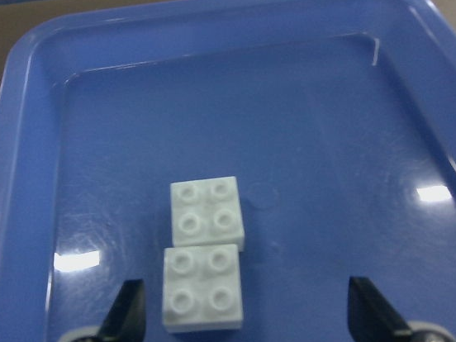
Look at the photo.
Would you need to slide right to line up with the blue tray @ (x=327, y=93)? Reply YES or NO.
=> YES.
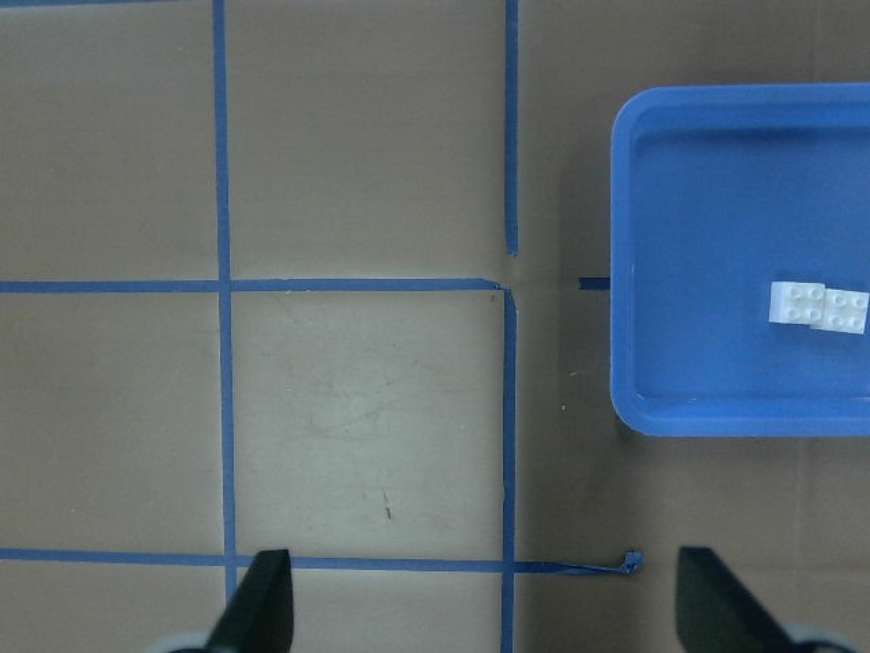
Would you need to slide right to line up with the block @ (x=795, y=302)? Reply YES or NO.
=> YES.
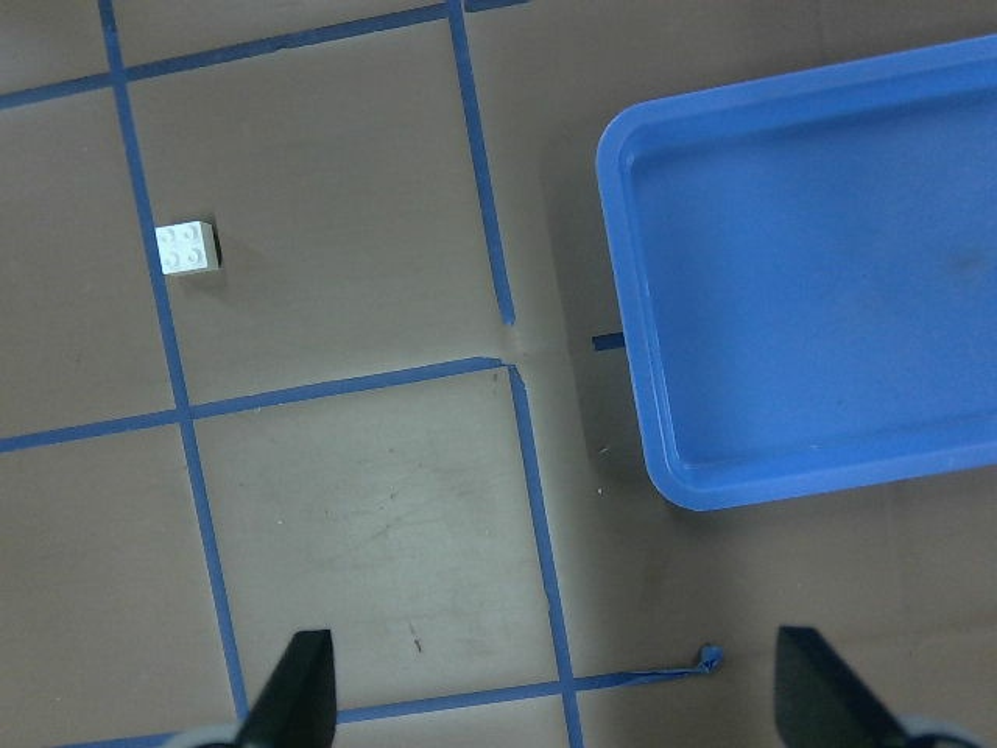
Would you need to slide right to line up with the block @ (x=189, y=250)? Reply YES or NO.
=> NO.
